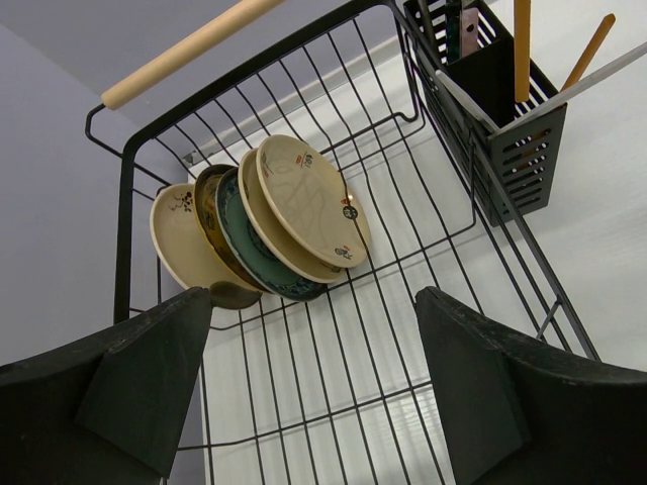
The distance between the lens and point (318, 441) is 14.6 inches.
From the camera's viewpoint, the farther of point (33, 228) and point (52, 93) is point (52, 93).
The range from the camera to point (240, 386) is 16.8 inches.
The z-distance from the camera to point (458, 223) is 15.5 inches.
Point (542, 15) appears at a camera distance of 17.4 inches.
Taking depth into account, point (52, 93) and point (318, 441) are 19.3 inches apart.
